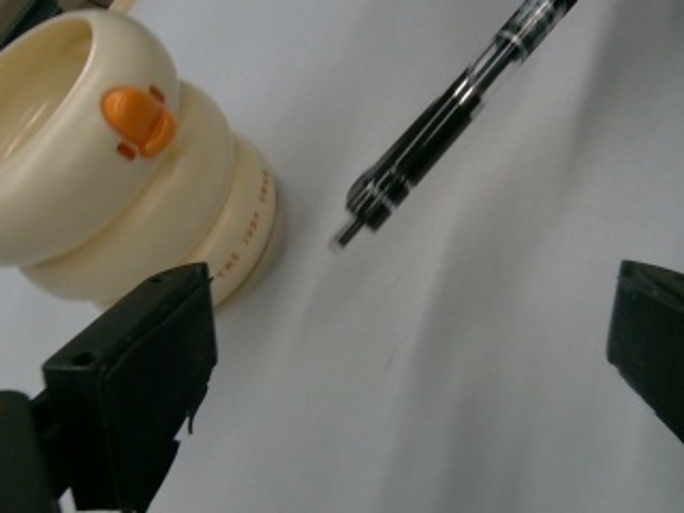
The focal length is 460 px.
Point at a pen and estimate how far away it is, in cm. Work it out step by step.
Position in the image: (379, 191)
Opposite edges: (433, 103), (462, 131)
Span in pixels = sqrt((462 - 433)^2 + (131 - 103)^2) = 40 px
Physical span: about 1.2 cm
Distance = focal length * physical span / span in pixels = 460 * 1.2 / 40 = 13.8 cm
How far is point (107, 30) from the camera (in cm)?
15.2
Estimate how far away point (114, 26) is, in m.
0.155
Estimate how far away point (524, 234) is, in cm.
16.9
